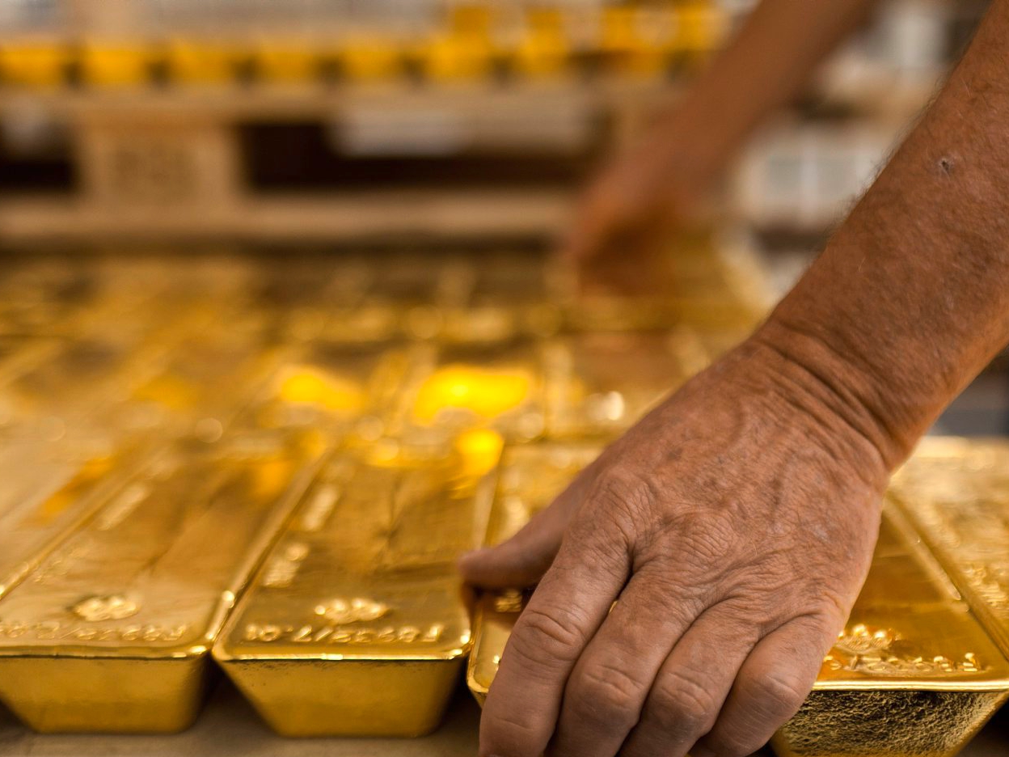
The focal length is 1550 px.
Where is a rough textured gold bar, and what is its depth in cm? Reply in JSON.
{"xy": [139, 594], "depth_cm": 53.2}
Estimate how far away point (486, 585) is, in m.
0.536
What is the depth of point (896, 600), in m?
0.526
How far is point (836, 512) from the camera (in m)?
0.494
